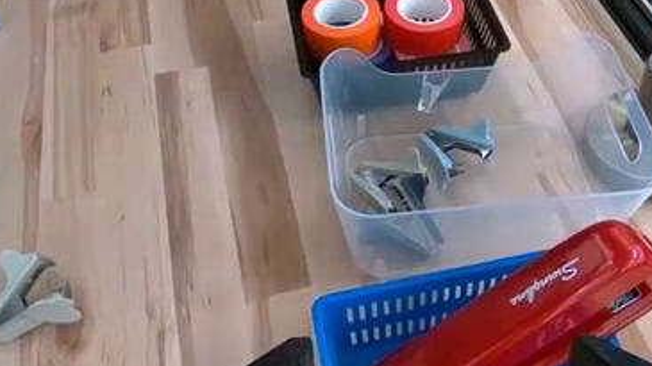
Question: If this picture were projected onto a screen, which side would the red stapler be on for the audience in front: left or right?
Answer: Right.

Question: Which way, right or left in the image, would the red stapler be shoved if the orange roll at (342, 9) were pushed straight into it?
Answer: Right.

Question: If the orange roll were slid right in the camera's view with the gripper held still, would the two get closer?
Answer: Yes.

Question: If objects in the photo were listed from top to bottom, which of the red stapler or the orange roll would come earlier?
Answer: The orange roll.

